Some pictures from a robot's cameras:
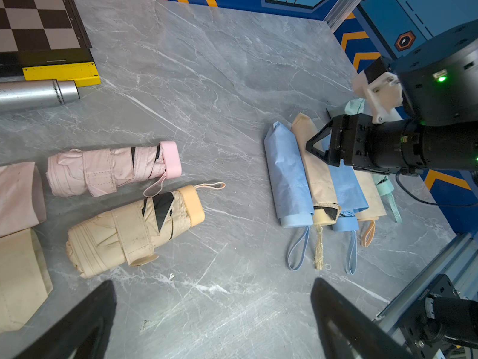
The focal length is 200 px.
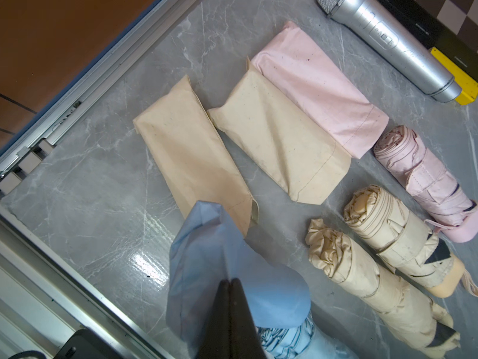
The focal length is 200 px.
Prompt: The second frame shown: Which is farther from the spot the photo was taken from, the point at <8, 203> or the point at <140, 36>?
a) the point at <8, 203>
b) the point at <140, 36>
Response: b

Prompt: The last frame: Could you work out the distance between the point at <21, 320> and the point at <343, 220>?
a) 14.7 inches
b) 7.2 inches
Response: a

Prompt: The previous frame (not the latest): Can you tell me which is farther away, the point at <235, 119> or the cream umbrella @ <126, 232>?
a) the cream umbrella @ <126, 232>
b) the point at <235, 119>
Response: b

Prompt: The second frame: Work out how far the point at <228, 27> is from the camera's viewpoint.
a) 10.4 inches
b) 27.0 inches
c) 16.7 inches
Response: a

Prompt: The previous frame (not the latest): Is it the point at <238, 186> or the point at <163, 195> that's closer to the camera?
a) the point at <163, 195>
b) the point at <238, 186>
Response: a

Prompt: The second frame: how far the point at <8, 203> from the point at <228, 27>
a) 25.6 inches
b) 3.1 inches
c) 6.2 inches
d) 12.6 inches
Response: d

